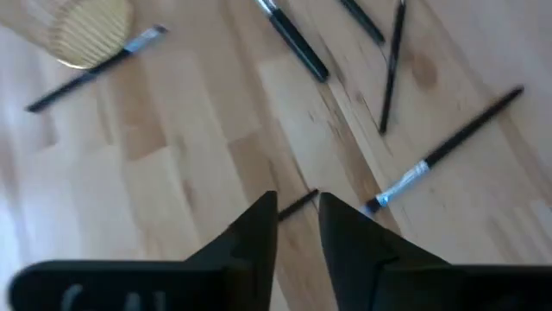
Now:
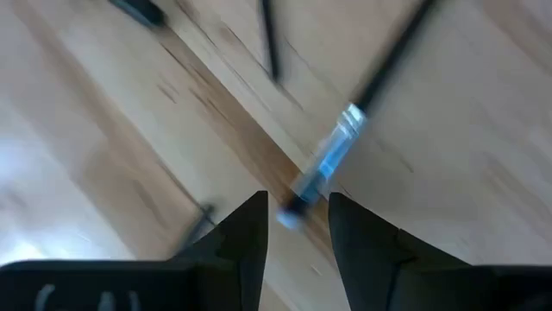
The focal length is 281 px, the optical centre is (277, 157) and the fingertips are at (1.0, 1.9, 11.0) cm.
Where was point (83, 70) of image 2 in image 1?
[263, 88]
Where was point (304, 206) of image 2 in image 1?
[376, 209]
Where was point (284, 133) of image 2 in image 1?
[376, 163]
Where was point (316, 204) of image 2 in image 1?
[382, 210]
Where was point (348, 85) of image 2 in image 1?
[424, 149]
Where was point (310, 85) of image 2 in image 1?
[400, 142]
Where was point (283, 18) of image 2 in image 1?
[396, 102]
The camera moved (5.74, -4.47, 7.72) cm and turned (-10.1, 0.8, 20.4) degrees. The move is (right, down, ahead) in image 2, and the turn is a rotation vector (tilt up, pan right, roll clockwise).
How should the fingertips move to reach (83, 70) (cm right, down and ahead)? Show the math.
Match in image 1: (263, 88)
Lens distortion: small
With the camera's turn undone = (263, 88) rotated by (10.1, -0.8, -20.4) degrees = (225, 44)
Shift in x = 225 - 83 = 142 px
Pixels from centre = 225 - 277 = -52 px
Depth = (focal length · move right - pixels from centre · move ahead) / shift = (281 · 5.74 - (-52) · 7.72) / 142 = (1612.94 - (-401.44)) / 142 = 2014.38 / 142 = 14.2 cm
Right of the camera ≈ -10.0 cm
Down from the camera ≈ -4.5 cm
From the fingertips = (right, down, depth) - fingertips = (-10.0, -4.5, 14.2) - (1.0, 1.9, 11.0) = (-11.0, -6.4, 3.2) cm
Between the fingers? no
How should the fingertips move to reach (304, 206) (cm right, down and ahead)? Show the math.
Match in image 1: (376, 209)
Lens distortion: small
With the camera's turn undone = (376, 209) rotated by (10.1, -0.8, -20.4) degrees = (374, 123)
Shift in y = 123 - 206 = -83 px
Pixels from centre = 123 - 157 = -34 px
Depth = (focal length · move down - pixels from centre · move ahead) / shift = (281 · (-4.47) - (-34) · 7.72) / (-83) = (-1256.07 - (-262.48)) / (-83) = -993.59 / (-83) = 12.0 cm
Right of the camera = (x - centre x) · depth / focal length = (304 - 277) · 12.0 / 281 = 1.2 cm
Down from the camera = (y - centre y) · depth / focal length = (206 - 157) · 12.0 / 281 = 2.1 cm
From the fingertips = (right, down, depth) - fingertips = (1.2, 2.1, 12.0) - (1.0, 1.9, 11.0) = (0.2, 0.2, 1.0) cm
Between the fingers? maybe
